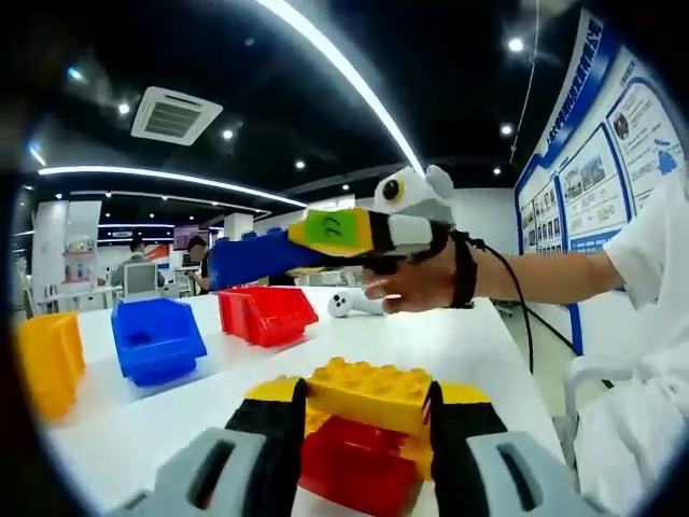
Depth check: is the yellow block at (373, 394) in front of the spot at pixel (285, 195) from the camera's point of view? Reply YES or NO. YES
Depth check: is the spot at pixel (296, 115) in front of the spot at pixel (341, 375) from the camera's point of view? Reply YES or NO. NO
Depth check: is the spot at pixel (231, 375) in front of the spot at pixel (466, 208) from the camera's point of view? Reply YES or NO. YES
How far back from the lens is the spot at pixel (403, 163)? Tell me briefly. Somewhere near 392 centimetres.
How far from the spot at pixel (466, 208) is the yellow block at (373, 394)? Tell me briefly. That's roughly 500 centimetres.
